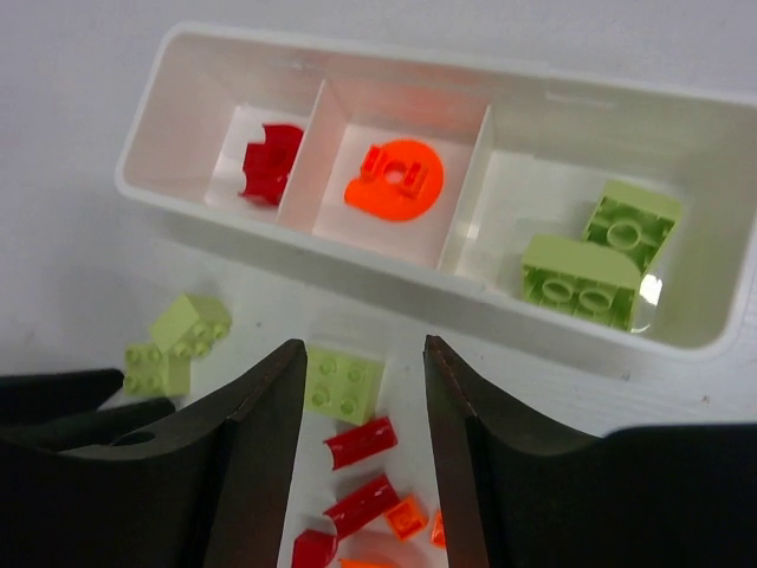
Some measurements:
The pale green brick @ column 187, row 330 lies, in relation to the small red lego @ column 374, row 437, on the left side of it in the image.
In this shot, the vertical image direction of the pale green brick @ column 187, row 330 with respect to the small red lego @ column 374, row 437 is up.
